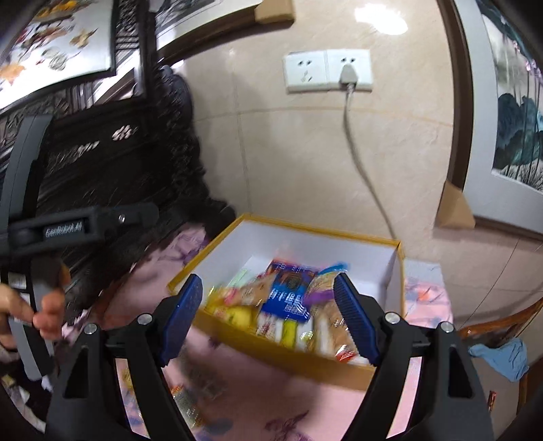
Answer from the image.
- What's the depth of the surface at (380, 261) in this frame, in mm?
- 341 millimeters
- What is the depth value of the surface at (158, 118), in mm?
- 432 millimeters
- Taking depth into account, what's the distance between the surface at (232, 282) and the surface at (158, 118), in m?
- 0.442 meters
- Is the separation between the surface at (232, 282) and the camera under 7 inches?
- No
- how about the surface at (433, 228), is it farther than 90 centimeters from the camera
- No
